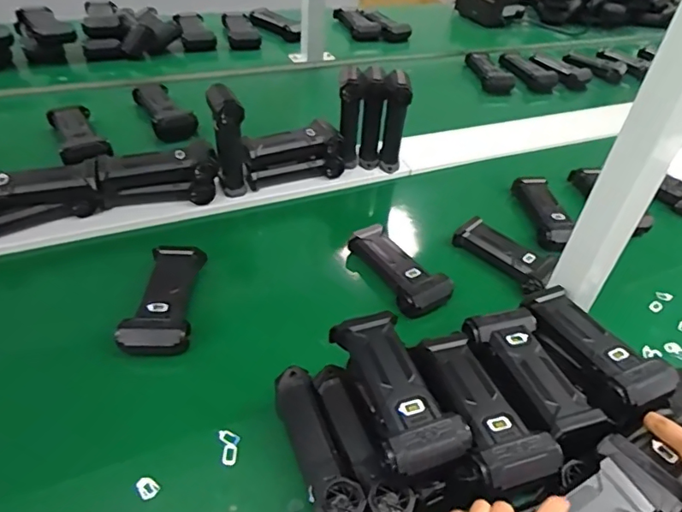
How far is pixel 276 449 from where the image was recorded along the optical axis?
501 millimetres

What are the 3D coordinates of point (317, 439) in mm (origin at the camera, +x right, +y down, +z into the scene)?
(-20, 165, 471)

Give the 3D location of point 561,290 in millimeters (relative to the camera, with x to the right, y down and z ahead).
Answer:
(247, 39, 568)

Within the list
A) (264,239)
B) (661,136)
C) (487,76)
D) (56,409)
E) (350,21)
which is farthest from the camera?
(350,21)

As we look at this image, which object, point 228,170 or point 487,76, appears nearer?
point 228,170

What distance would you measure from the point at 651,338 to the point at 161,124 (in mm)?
838

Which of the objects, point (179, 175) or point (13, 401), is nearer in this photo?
point (179, 175)

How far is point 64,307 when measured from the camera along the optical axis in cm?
85.9

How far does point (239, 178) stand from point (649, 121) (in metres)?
0.570

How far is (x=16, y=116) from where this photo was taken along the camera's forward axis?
1028 mm

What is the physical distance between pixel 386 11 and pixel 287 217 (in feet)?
3.213

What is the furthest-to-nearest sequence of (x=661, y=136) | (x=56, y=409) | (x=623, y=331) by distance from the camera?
(x=56, y=409), (x=623, y=331), (x=661, y=136)

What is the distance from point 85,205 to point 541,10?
4.820 ft

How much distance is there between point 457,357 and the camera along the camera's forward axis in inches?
19.06

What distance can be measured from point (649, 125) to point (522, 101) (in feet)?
2.780

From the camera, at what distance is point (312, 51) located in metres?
1.211

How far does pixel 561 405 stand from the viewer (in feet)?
1.449

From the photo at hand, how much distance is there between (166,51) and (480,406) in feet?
3.643

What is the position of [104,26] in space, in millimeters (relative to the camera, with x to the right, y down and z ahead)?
(-511, -499, 1168)

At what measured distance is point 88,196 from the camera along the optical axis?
72.9cm

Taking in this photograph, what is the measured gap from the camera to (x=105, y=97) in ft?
3.500

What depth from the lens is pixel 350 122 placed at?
0.847 meters

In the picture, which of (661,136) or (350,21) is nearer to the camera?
(661,136)
